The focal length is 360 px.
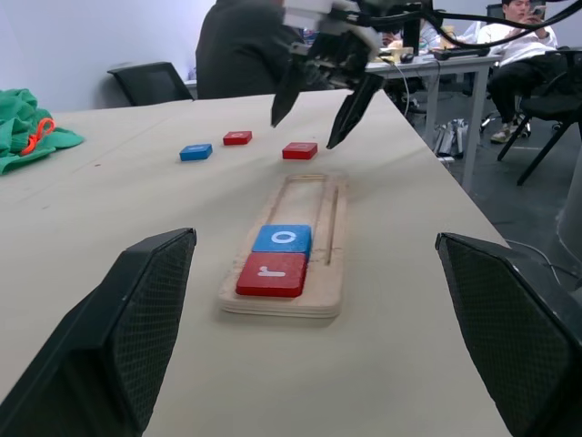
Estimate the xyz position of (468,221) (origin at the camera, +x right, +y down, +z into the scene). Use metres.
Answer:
(0.116, 0.001, 0.233)

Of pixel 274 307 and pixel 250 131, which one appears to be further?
pixel 250 131

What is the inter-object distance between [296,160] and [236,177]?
0.064 m

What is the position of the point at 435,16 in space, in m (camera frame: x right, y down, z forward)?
(0.120, -0.169, 0.294)

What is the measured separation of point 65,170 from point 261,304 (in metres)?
0.383

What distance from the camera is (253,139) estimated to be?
1.481 ft

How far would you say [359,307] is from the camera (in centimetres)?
17.2

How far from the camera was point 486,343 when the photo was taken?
3.09 inches

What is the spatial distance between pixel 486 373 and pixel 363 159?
11.09 inches

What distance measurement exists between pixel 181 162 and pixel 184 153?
0.035ft

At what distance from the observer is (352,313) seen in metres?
0.169

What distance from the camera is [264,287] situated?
163mm

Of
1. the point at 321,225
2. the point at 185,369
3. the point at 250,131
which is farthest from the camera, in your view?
the point at 250,131

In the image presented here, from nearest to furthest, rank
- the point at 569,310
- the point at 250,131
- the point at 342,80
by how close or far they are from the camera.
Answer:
the point at 569,310 → the point at 342,80 → the point at 250,131

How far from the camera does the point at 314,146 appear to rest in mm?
370

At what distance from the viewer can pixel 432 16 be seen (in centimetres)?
29.1

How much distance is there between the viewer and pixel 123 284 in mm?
66

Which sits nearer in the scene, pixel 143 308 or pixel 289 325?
pixel 143 308

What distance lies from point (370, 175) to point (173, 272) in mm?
255

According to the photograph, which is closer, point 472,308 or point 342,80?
point 472,308

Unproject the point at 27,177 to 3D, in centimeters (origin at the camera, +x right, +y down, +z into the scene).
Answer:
(-30.8, -5.0, 41.3)

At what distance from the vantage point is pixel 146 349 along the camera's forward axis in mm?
68

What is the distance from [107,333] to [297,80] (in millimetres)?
331
